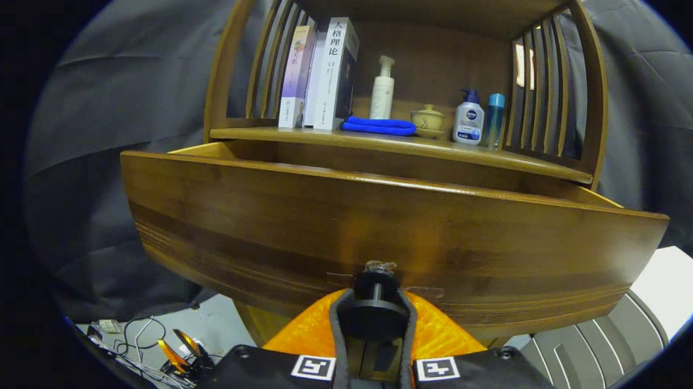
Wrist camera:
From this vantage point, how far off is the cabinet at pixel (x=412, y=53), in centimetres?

around 50.0 cm

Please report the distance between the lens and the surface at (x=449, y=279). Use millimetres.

around 129 mm

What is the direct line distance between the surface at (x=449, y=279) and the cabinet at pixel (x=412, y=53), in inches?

around 23.8 in

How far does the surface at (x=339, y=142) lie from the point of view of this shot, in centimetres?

around 26.3 cm

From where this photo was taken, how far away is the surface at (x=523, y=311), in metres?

around 0.124 m

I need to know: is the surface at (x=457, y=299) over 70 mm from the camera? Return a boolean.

true

